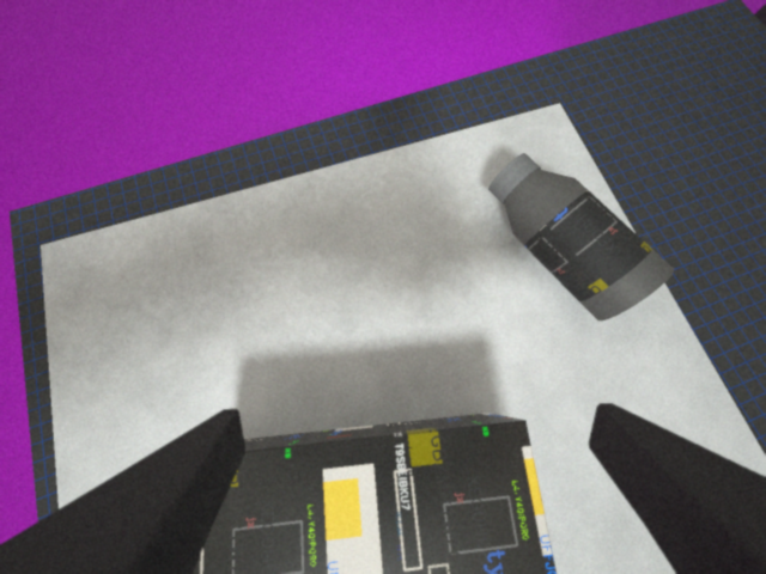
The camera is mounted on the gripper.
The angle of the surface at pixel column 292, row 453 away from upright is 88 degrees.
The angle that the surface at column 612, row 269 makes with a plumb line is 57 degrees.
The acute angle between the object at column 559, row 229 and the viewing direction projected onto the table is 42 degrees.
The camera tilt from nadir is 17 degrees.
